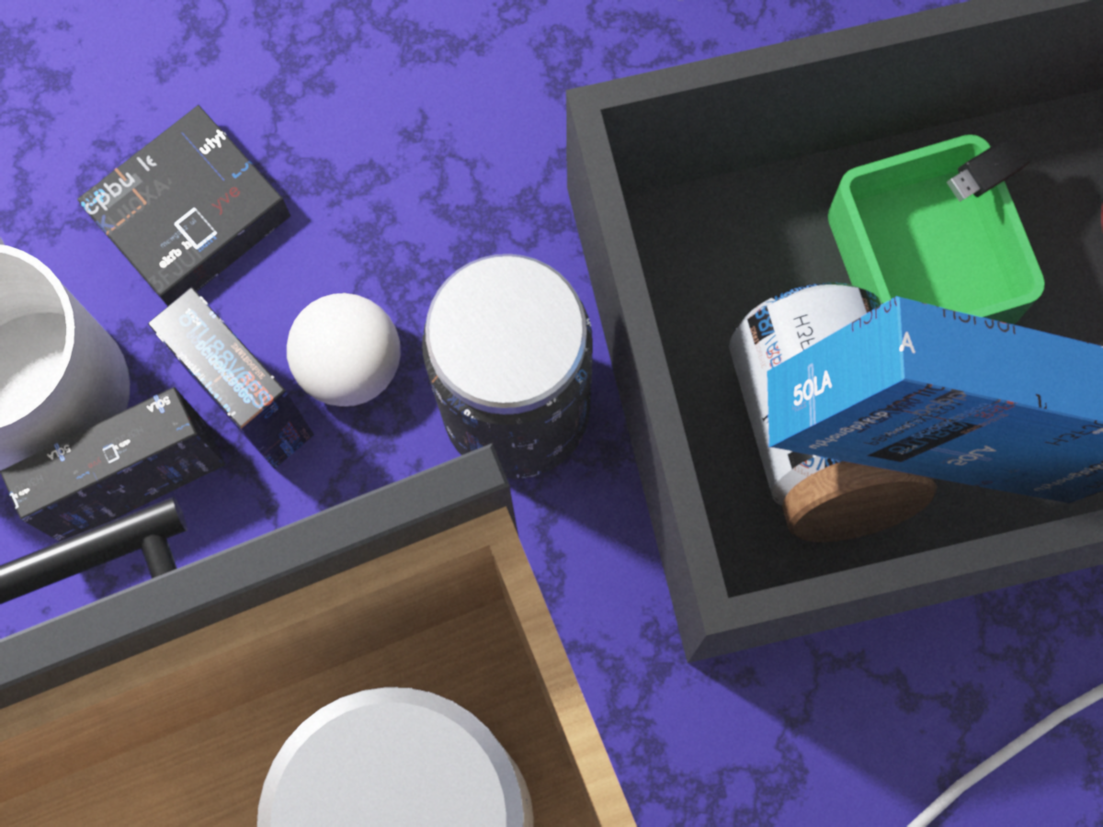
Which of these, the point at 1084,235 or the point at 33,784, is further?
the point at 1084,235

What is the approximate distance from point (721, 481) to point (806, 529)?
0.07 metres

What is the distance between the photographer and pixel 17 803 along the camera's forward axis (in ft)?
1.73

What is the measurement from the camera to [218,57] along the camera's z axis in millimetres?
908

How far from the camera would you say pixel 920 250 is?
0.87 m

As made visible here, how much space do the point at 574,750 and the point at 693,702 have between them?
1.313 feet

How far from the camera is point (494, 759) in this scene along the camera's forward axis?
411 millimetres

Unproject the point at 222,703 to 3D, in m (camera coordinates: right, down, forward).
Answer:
(-0.102, 0.090, 0.516)

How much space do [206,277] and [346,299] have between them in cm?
9.2

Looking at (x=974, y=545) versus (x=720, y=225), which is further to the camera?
(x=720, y=225)

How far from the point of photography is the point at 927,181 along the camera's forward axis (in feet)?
2.88

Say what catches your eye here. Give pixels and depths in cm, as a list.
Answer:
- tray (935, 235): 87.2 cm
- ball (343, 349): 80.8 cm

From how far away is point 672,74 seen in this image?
0.77 metres

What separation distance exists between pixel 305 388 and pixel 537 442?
0.427 feet

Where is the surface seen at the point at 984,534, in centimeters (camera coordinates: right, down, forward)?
(21.8, 6.1, 83.5)

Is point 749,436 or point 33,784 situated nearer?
point 33,784

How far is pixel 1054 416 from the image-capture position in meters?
0.68

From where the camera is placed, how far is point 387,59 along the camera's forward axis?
0.91 m
